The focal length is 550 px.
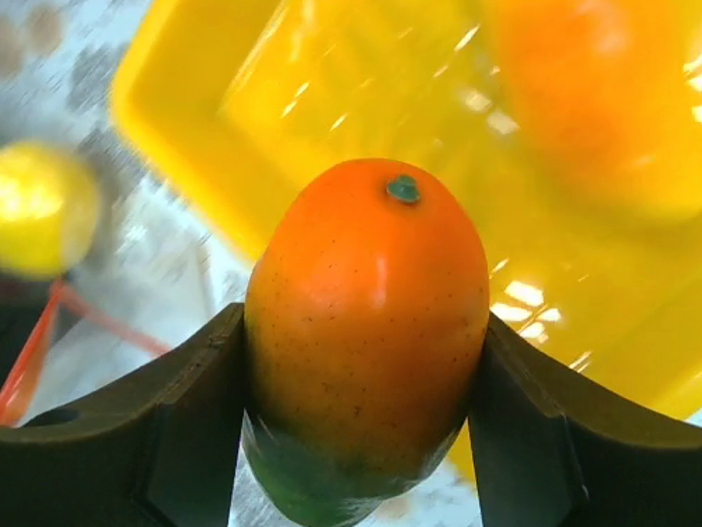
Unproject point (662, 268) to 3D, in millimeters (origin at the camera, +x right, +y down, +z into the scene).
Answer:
(126, 2, 219)

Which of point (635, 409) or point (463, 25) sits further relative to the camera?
point (463, 25)

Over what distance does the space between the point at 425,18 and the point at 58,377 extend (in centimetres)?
33.3

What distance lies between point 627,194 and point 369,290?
0.538ft

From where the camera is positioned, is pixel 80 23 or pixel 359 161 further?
pixel 80 23

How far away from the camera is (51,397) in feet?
1.28

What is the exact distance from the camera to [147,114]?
0.786 feet

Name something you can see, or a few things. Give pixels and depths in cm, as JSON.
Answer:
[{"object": "mango", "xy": [369, 323], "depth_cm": 9.9}]

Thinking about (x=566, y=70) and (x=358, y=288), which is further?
(x=566, y=70)

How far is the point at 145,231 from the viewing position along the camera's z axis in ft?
1.07

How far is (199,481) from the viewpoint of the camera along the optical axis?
0.10 metres

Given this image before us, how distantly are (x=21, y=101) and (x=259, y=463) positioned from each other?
316 mm

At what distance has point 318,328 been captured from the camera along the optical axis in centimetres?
10.1

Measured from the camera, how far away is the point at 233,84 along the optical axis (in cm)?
27.5

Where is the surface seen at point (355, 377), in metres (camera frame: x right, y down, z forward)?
(0.001, 0.021, 0.102)

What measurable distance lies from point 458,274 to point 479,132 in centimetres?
15.0

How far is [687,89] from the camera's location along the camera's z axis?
20.3cm

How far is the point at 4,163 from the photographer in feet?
0.93
